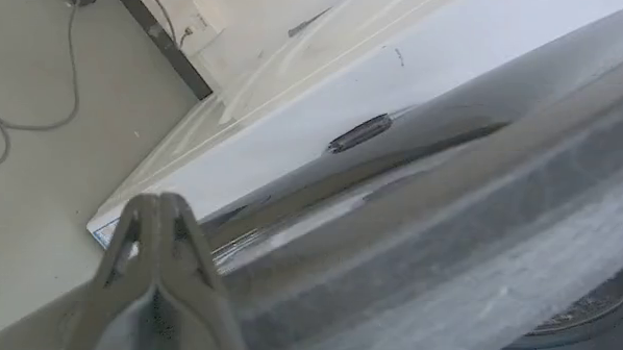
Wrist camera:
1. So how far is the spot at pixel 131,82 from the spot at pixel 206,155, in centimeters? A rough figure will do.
47cm
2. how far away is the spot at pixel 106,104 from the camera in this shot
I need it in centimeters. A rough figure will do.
92cm
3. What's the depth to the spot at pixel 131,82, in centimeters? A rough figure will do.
101cm
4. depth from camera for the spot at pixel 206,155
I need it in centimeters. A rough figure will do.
63cm
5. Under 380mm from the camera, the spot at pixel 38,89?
nope
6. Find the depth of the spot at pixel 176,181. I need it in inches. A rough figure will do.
26in
